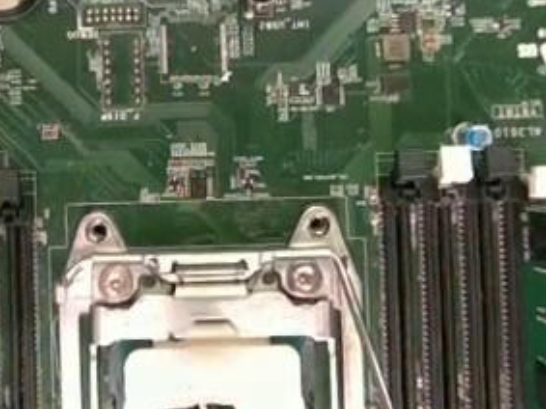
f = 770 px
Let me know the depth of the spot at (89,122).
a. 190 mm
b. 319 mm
a. 190 mm
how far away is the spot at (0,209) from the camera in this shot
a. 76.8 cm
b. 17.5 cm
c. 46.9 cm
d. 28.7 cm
b. 17.5 cm
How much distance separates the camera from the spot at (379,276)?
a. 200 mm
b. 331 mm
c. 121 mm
a. 200 mm
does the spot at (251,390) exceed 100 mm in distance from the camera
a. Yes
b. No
a. Yes
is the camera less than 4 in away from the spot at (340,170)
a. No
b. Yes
a. No
